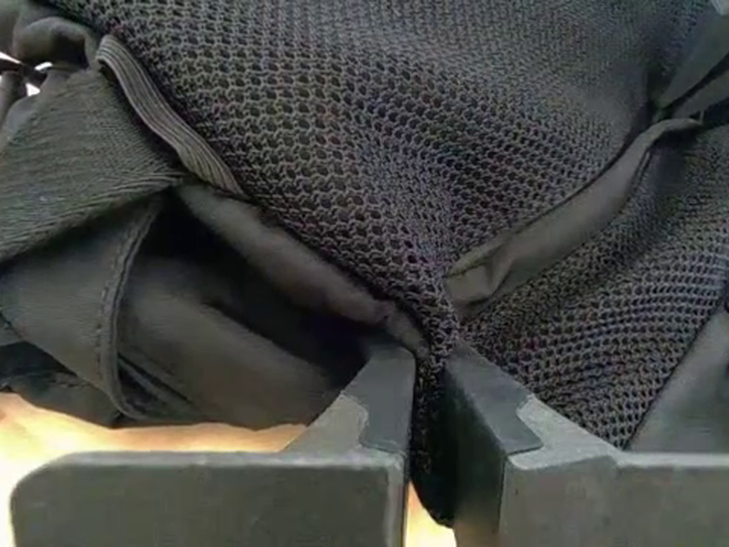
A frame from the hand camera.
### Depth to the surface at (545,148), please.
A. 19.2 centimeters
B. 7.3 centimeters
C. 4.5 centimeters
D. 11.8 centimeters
D

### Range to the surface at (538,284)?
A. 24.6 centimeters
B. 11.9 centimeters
B

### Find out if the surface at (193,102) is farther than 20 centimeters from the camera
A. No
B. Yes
A

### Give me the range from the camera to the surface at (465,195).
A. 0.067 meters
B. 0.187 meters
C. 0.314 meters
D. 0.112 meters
D

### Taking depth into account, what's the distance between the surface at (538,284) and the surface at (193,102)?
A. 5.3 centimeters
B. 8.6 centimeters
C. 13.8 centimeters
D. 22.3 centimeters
B

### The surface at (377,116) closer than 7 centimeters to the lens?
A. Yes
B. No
B

